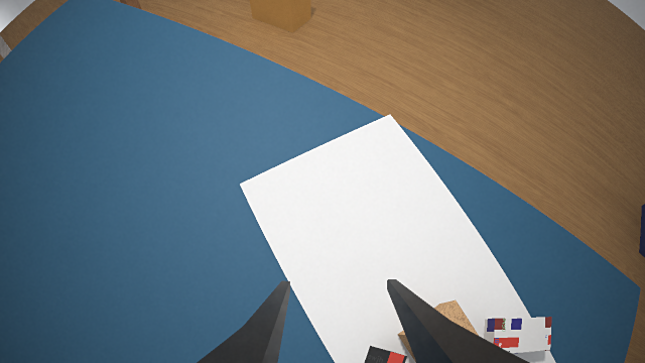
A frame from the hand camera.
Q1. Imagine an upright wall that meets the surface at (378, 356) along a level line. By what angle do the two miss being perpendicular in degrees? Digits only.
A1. 57

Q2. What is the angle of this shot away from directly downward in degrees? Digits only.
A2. 26

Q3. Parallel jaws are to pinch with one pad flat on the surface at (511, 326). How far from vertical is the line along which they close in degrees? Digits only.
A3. 0

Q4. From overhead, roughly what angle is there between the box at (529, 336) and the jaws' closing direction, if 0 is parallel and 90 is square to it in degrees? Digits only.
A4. 9

